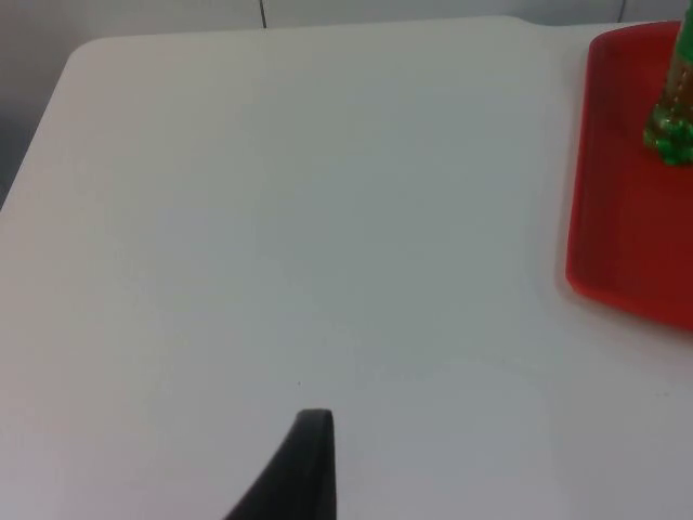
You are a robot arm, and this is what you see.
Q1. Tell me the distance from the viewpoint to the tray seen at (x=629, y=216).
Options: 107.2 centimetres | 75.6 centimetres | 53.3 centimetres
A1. 53.3 centimetres

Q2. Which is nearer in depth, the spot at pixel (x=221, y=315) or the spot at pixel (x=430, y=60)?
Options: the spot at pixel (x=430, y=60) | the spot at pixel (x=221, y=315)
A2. the spot at pixel (x=221, y=315)

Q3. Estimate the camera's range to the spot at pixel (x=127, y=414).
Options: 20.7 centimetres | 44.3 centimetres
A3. 44.3 centimetres

